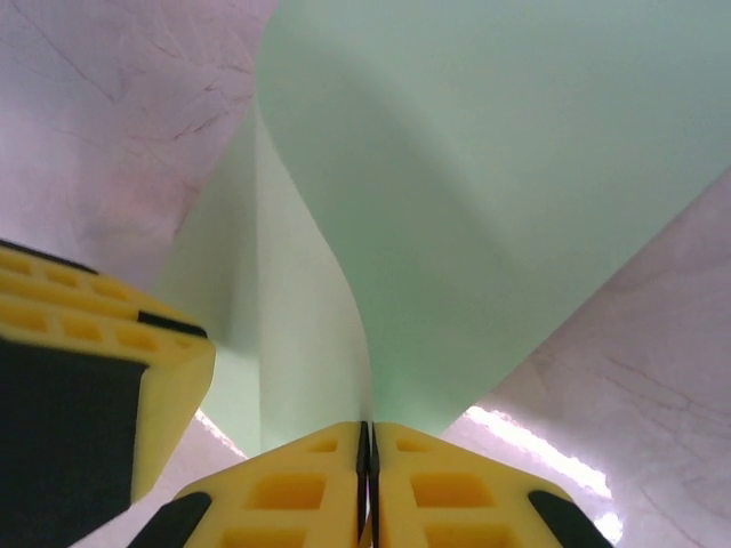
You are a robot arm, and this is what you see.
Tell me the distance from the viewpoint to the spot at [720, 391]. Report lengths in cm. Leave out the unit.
9.3
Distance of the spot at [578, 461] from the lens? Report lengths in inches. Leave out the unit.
4.2
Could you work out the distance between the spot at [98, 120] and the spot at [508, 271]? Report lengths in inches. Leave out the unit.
5.4
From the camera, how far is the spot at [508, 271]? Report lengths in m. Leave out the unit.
0.105
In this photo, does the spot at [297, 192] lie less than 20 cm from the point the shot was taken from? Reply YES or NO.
YES
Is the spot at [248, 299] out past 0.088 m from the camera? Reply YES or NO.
YES
